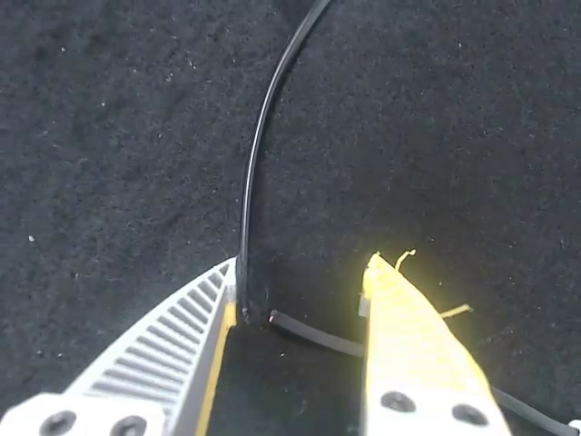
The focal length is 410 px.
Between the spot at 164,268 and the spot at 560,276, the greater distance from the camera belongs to the spot at 560,276.
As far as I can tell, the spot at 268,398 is 14.3 centimeters from the camera.
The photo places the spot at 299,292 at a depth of 14.9 centimeters.
